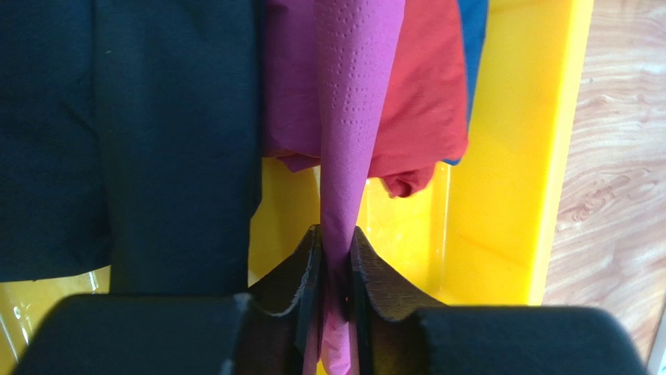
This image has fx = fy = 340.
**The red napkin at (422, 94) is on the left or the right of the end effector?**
Right

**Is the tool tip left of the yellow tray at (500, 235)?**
Yes

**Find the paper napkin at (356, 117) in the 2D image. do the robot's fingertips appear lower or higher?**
Lower

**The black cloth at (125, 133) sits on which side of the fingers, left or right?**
Left

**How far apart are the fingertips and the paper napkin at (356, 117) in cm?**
7.2 centimetres

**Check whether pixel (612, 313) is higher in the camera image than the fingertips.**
No

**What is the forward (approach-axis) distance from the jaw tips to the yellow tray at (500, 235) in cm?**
1.7 centimetres

